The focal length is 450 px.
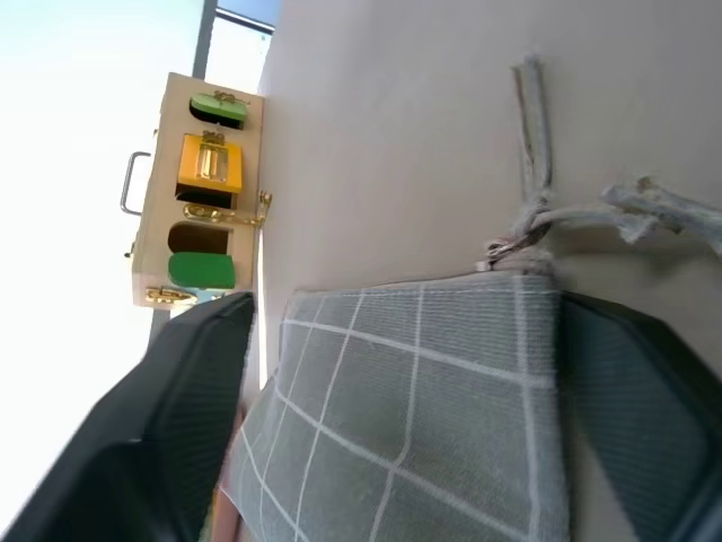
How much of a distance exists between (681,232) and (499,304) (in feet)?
0.12

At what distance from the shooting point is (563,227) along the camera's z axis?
10.1 cm

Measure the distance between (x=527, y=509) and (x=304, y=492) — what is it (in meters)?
0.10

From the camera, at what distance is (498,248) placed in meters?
0.11

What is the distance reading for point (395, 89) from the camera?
0.22 metres

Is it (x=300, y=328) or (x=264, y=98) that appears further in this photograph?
(x=264, y=98)

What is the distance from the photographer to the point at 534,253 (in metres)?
0.10

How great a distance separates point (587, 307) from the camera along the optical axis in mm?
86

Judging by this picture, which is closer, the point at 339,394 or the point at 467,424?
the point at 467,424

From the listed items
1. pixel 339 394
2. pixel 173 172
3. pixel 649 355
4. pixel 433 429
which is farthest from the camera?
pixel 173 172

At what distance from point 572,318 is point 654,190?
28 millimetres

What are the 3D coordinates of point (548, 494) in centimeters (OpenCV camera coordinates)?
(3.9, 4.6, 9.3)

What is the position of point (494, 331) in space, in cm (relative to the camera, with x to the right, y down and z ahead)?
(3.1, 1.4, 10.6)

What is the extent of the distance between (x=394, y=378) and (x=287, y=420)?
90 mm

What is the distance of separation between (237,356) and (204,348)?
0.02 m

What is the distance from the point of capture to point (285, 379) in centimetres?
22.5

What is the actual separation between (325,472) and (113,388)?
0.388ft

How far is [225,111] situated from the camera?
61.0 centimetres

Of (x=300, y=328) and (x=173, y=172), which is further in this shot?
(x=173, y=172)

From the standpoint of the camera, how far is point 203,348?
0.07 metres

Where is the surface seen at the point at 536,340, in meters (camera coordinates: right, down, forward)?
(0.038, 0.014, 0.096)

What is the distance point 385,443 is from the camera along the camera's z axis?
0.14 m

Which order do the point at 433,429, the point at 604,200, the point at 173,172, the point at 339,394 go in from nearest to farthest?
1. the point at 604,200
2. the point at 433,429
3. the point at 339,394
4. the point at 173,172
